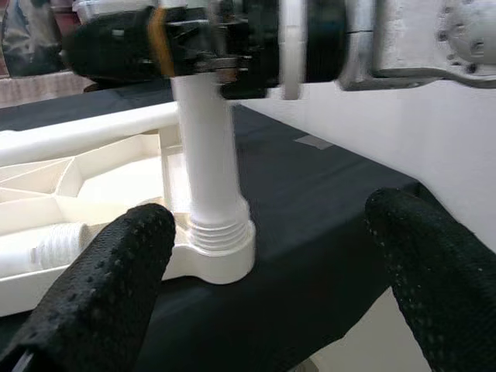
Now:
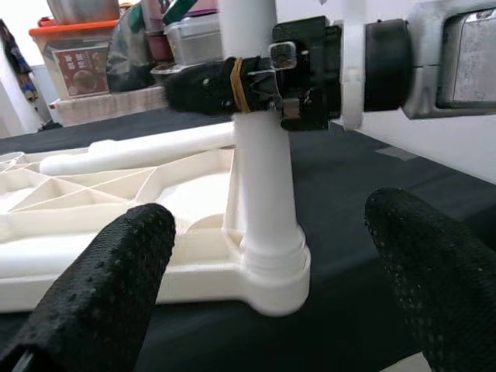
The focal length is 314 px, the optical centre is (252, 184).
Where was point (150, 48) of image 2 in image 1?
[58, 26]
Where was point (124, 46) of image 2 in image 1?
[24, 22]
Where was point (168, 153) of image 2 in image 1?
[85, 144]
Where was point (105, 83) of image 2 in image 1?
[3, 65]
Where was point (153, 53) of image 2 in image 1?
[62, 32]
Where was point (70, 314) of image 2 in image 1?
on the gripper
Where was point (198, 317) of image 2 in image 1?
hidden
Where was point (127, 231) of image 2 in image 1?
on the gripper
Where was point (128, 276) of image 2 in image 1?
on the gripper
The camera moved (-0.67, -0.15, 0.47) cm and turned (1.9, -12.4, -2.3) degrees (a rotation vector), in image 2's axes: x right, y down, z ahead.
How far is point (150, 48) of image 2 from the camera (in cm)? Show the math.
Match in image 1: (58, 26)
Lens distortion: small
With the camera's turn undone = (58, 26) rotated by (-1.9, 12.4, 2.3) degrees = (149, 48)
Shift in x = 149 - 150 = -1 px, too small to triangulate
Depth by eye: about 116.6 cm
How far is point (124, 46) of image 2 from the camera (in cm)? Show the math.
Match in image 1: (24, 22)
Lens distortion: small
With the camera's turn undone = (24, 22) rotated by (-1.9, 12.4, 2.3) degrees = (123, 46)
Shift in x = 123 - 124 = -1 px, too small to triangulate
Depth by eye: about 110.5 cm
